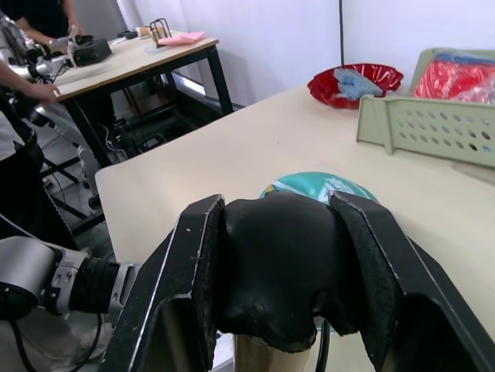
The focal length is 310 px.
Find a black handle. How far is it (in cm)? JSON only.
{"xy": [275, 270], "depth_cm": 6.9}
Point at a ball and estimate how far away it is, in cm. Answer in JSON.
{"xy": [318, 186], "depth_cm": 31.9}
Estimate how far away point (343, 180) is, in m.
0.325
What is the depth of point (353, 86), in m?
0.762
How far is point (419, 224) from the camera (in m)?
0.435
